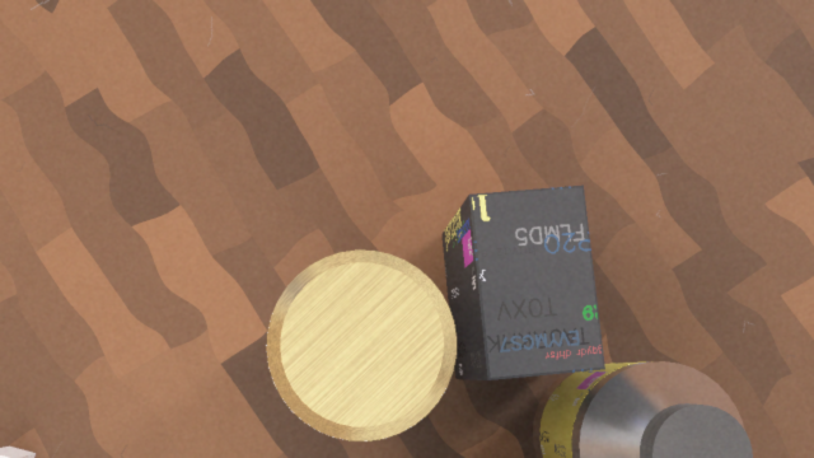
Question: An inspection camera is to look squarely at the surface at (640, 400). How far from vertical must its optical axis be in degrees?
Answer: 57°

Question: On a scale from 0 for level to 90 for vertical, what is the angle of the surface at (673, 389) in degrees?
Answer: 57°

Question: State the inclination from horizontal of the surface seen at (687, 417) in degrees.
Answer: 0°

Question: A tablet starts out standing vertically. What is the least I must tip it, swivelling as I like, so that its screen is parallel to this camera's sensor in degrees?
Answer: 81°

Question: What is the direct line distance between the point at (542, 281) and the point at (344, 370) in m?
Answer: 0.08 m

